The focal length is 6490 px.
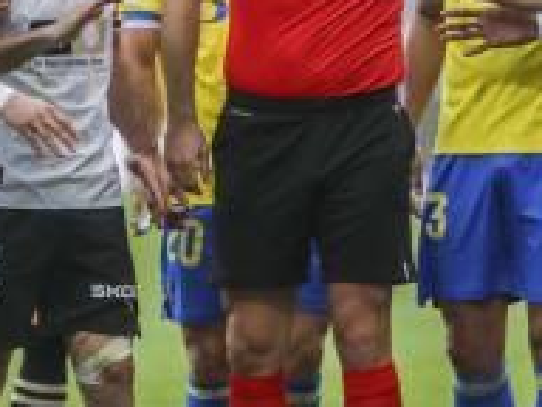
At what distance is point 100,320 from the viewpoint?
20493 mm

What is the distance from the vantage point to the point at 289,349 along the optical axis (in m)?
21.7

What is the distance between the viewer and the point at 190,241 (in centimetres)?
2215

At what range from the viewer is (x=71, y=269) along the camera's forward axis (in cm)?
2073

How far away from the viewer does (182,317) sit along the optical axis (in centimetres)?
2232

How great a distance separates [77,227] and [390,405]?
1.45 metres

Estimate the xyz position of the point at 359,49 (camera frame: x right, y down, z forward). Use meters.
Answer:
(0.27, -0.47, 19.87)

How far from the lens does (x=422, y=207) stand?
870 inches

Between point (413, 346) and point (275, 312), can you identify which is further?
point (413, 346)

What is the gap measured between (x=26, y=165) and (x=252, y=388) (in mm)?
1299

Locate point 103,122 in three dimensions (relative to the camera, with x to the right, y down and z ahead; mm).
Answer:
(-546, -261, 21081)

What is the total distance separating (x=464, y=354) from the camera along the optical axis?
21.6 m

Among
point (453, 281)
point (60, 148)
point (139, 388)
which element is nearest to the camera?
point (60, 148)

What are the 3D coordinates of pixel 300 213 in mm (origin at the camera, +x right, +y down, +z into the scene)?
(91, 30, 19813)

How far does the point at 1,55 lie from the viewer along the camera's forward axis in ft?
65.2

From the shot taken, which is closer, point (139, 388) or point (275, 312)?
point (275, 312)

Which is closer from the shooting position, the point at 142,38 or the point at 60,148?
the point at 60,148

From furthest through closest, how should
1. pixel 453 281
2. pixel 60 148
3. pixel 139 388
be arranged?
1. pixel 139 388
2. pixel 453 281
3. pixel 60 148

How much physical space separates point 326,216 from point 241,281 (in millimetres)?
328

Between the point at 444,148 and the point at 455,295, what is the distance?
656 millimetres

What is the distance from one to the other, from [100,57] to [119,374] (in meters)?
1.16

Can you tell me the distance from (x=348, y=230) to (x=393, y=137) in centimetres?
41

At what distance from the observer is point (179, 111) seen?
1972cm
